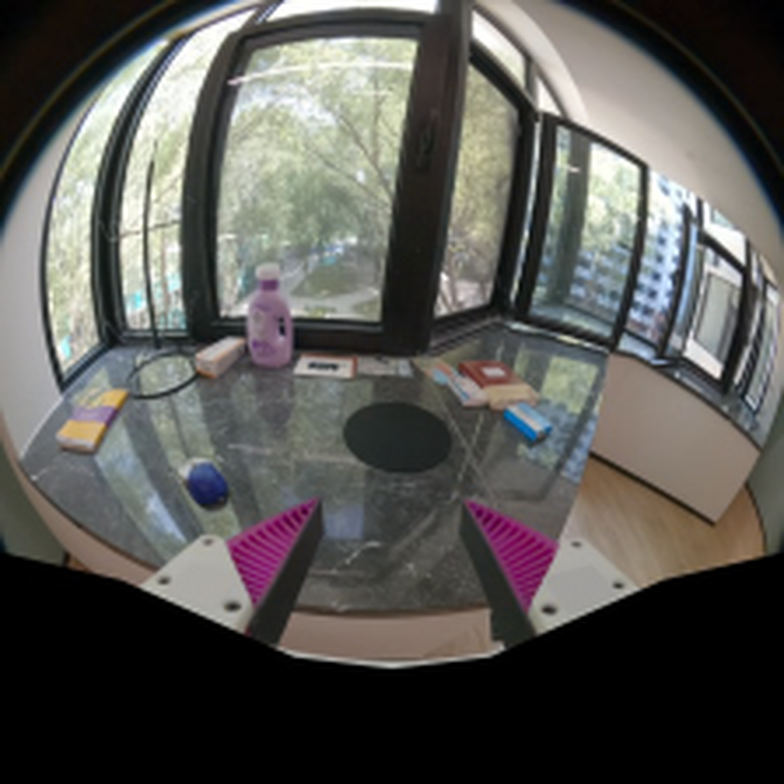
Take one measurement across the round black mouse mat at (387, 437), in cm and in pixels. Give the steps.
Real size ≈ 21.5 cm
Edges: (344, 437), (449, 437)
Size in pixels = 449 - 344 = 105 px
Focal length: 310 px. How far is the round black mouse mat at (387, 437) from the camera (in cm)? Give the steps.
Depth = focal length · real size / size in pixels = 310 · 21.5 / 105 = 63.5 cm
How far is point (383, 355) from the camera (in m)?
0.93
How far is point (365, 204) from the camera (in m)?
0.73
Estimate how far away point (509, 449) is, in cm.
61.3
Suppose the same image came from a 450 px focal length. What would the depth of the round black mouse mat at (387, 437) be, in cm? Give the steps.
Depth = focal length · real size / size in pixels = 450 · 21.5 / 105 = 92.1 cm
